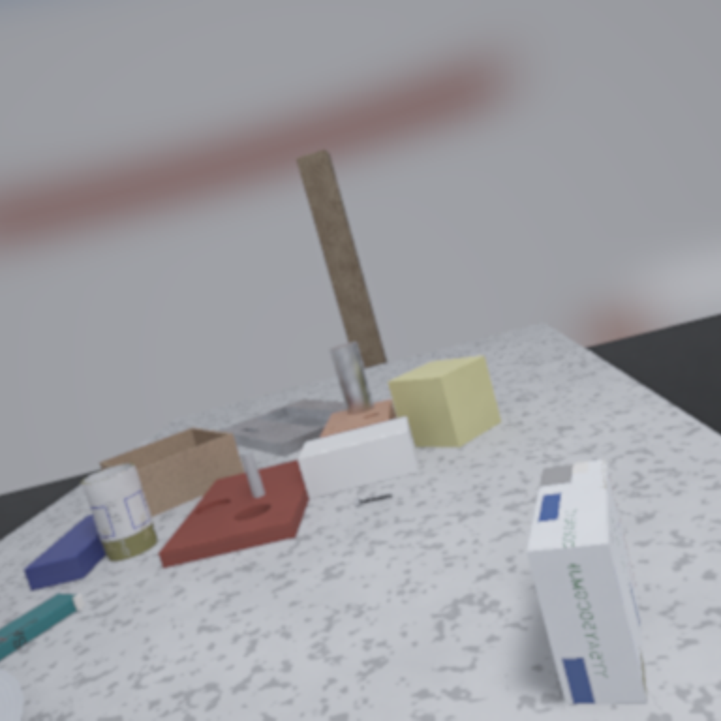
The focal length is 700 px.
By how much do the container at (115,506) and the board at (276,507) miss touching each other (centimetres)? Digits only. 2.6
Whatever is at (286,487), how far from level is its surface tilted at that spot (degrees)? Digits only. 0
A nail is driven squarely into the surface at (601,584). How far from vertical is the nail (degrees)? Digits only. 90
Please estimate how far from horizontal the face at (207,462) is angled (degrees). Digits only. 90
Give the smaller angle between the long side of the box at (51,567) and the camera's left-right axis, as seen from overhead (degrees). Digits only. 87
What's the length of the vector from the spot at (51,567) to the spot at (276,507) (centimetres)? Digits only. 17.7
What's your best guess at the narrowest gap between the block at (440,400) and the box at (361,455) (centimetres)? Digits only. 1.9
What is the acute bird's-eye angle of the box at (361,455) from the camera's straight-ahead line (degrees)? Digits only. 85
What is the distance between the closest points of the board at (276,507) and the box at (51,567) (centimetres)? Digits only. 7.0
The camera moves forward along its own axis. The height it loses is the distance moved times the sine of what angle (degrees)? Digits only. 8
